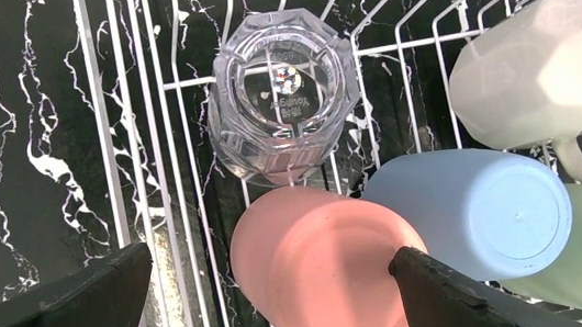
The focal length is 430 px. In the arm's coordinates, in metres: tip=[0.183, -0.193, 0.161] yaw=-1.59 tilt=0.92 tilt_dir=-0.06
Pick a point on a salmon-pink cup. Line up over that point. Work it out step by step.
Salmon-pink cup: pixel (313, 250)
Spot straight below the gripper: (273, 258)
Offset right in the picture ≈ 0.012 m
Offset up in the picture ≈ 0.003 m
Picture right, in the arm's axes = (cos(yaw), sin(yaw)) = (cos(-1.59), sin(-1.59)) = (-0.019, -1.000)
Picture up, in the arm's axes = (-sin(yaw), cos(yaw)) = (1.000, -0.019)
Move = offset right × picture right + offset up × picture up = 0.012 × (-0.019, -1.000) + 0.003 × (1.000, -0.019) = (0.003, -0.012) m
New position = tip + move = (0.183, -0.193) + (0.003, -0.012) = (0.186, -0.205) m
Length of the move = √(0.003² + (-0.012)²) = 0.012 m
Lined up to begin with (within 0.02 m)? 0.012 < 0.02, so yes
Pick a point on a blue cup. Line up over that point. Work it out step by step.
Blue cup: pixel (489, 212)
Spot straight below the gripper: (273, 258)
Offset right in the picture ≈ 0.092 m
Offset up in the picture ≈ 0.018 m
Picture right, in the arm's axes = (cos(yaw), sin(yaw)) = (cos(-1.59), sin(-1.59)) = (-0.019, -1.000)
Picture up, in the arm's axes = (-sin(yaw), cos(yaw)) = (1.000, -0.019)
Move = offset right × picture right + offset up × picture up = 0.092 × (-0.019, -1.000) + 0.018 × (1.000, -0.019) = (0.016, -0.092) m
New position = tip + move = (0.183, -0.193) + (0.016, -0.092) = (0.199, -0.285) m
Length of the move = √(0.016² + (-0.092)²) = 0.093 m
Lined up to begin with (within 0.02 m)? 0.093 ≥ 0.02, so no
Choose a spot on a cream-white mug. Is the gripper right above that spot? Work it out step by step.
Cream-white mug: pixel (543, 78)
Spot straight below the gripper: (273, 258)
Offset right in the picture ≈ 0.130 m
Offset up in the picture ≈ 0.084 m
Picture right, in the arm's axes = (cos(yaw), sin(yaw)) = (cos(-1.59), sin(-1.59)) = (-0.019, -1.000)
Picture up, in the arm's axes = (-sin(yaw), cos(yaw)) = (1.000, -0.019)
Move = offset right × picture right + offset up × picture up = 0.130 × (-0.019, -1.000) + 0.084 × (1.000, -0.019) = (0.082, -0.132) m
New position = tip + move = (0.183, -0.193) + (0.082, -0.132) = (0.265, -0.325) m
Length of the move = √(0.082² + (-0.132)²) = 0.155 m
Lined up (within 0.02 m)? 0.155 ≥ 0.02, so no
